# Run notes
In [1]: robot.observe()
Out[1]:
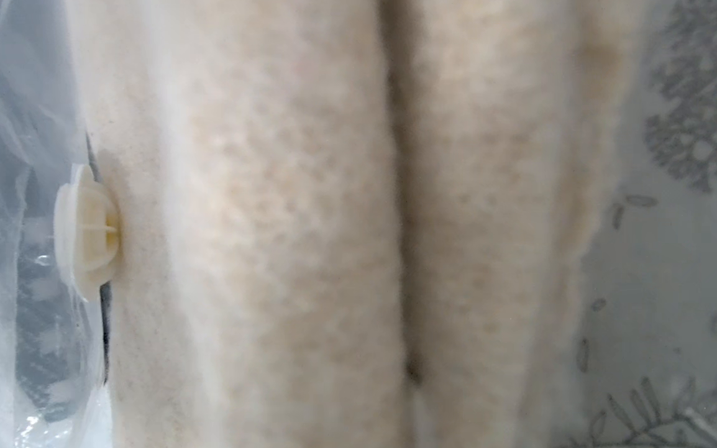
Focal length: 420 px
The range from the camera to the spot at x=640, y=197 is 8.0 centimeters.
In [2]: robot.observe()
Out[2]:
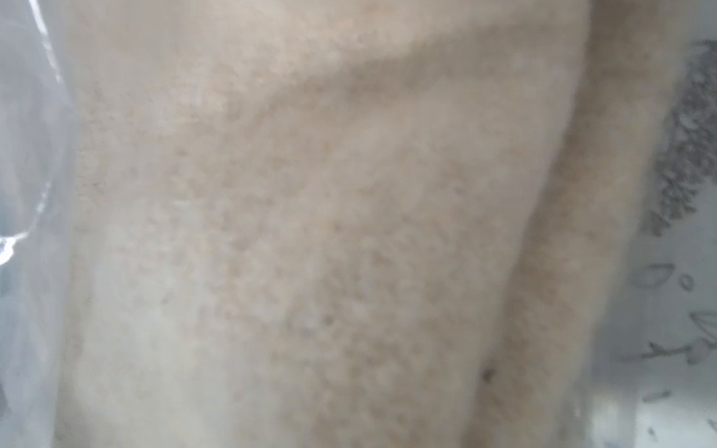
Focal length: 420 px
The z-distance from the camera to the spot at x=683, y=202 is 8.9 centimeters.
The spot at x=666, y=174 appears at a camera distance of 9.0 centimeters.
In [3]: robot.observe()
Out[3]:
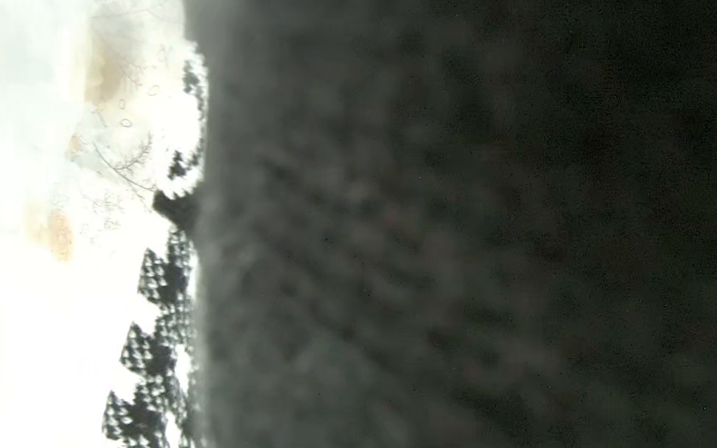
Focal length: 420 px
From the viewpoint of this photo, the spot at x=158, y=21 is 23.9 centimeters away.
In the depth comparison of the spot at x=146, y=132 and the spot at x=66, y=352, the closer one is the spot at x=146, y=132.
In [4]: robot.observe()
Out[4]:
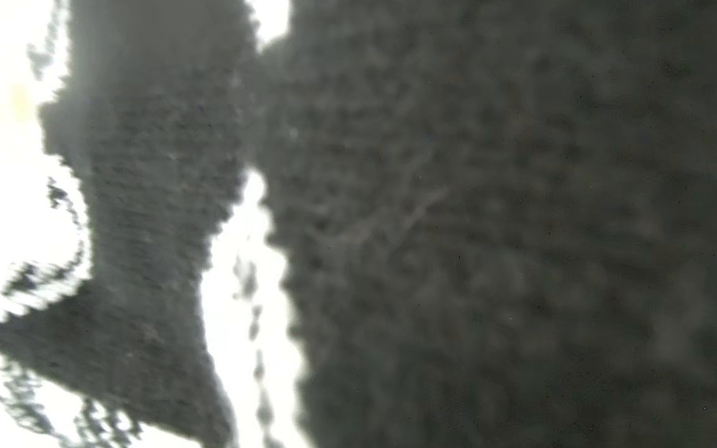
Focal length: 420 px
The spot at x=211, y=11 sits 10.0 centimeters from the camera.
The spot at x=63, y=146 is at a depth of 14.8 centimeters.
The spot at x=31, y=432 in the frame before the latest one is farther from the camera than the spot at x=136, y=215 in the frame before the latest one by 9.5 centimeters.
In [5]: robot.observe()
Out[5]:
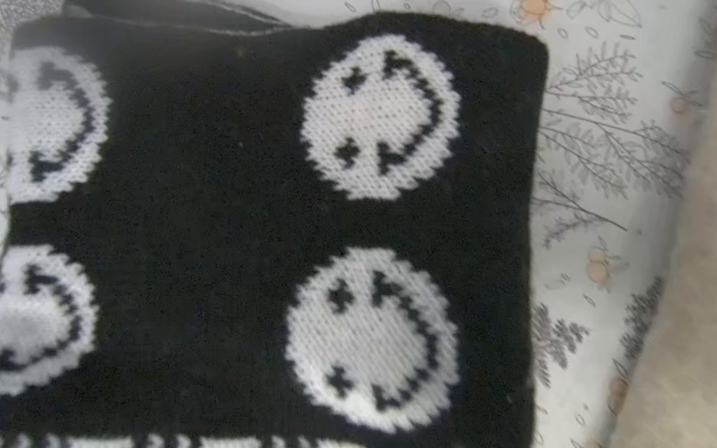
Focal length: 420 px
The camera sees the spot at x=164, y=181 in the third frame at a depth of 24.4 centimeters.
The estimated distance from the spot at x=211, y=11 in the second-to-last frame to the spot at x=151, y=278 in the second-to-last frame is 7.3 centimeters.
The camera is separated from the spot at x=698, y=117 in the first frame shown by 7.3 centimeters.
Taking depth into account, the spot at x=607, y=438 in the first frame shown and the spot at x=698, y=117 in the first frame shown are 6.5 centimeters apart.
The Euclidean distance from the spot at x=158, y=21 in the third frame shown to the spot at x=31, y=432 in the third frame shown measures 33.3 centimeters.
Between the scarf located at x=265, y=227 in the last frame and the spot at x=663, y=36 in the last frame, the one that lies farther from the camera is the spot at x=663, y=36 in the last frame.
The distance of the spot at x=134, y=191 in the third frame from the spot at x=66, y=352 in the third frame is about 14.6 centimeters.
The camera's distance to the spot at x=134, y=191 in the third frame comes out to 26.0 centimeters.
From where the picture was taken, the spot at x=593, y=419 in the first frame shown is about 9.1 centimeters away.
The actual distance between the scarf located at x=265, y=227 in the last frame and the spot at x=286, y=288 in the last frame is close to 2.4 centimeters.
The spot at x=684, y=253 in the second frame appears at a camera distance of 9.0 centimeters.
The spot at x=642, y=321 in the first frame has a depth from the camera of 8.2 centimeters.
